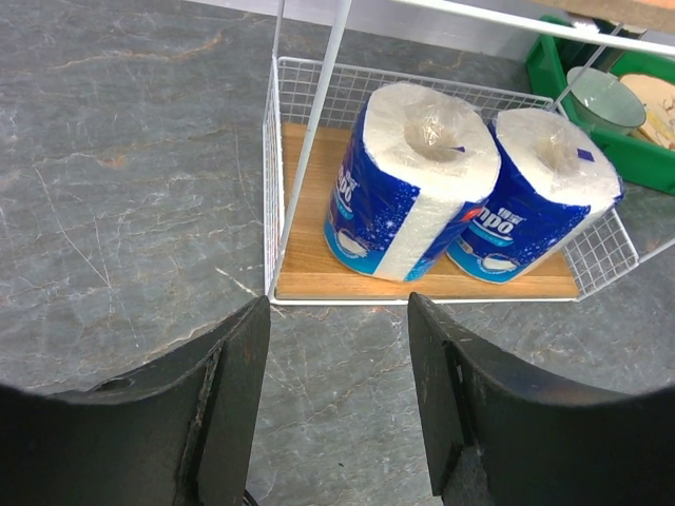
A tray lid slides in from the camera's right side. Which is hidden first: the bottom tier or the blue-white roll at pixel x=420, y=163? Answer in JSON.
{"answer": "the blue-white roll"}
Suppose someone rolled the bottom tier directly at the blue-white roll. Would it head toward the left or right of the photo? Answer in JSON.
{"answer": "right"}
